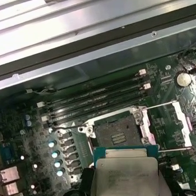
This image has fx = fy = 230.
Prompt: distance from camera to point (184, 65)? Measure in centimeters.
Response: 31.8 cm

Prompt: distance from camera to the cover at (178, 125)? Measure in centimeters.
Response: 31.5 cm

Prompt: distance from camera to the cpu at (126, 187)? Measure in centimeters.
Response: 15.5 cm

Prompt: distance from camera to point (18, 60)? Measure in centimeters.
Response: 18.4 cm

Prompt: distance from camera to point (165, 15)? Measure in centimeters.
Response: 17.5 cm

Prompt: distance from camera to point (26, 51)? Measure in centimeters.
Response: 36.8 cm

